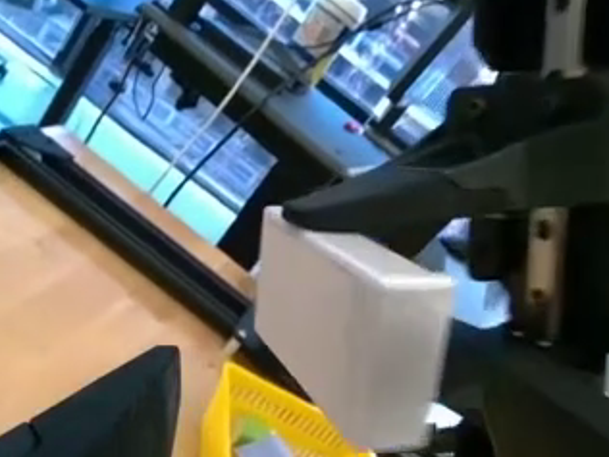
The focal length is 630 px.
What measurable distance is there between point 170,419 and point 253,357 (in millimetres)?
529

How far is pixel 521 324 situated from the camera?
189 mm

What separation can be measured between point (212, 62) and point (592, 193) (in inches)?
36.93

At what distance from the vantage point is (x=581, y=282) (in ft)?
0.586

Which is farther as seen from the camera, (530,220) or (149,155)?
(149,155)

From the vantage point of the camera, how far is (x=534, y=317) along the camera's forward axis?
0.184 m

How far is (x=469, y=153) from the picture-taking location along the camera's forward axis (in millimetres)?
178

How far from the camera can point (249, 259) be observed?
3.328ft

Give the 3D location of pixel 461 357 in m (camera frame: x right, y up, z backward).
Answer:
(0.039, -0.033, -0.158)

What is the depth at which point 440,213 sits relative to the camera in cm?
14.7

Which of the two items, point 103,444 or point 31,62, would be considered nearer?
point 103,444

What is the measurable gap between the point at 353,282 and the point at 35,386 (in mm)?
374

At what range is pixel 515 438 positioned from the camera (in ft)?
0.307

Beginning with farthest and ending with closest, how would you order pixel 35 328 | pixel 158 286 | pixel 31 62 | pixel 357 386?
pixel 31 62
pixel 158 286
pixel 35 328
pixel 357 386

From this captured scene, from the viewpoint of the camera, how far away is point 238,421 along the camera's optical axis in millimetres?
499

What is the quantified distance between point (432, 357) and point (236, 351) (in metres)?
0.517

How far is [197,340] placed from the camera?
60.2cm

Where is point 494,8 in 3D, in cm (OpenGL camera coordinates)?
(5.6, 6.5, -19.2)

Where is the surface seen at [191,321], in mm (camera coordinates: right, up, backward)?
(-115, -94, -623)

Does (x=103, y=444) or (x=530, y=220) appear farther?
(x=530, y=220)

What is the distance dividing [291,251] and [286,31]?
4.356 ft

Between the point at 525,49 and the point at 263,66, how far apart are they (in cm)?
96.9

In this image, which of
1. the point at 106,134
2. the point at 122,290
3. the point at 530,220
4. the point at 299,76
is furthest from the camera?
the point at 106,134
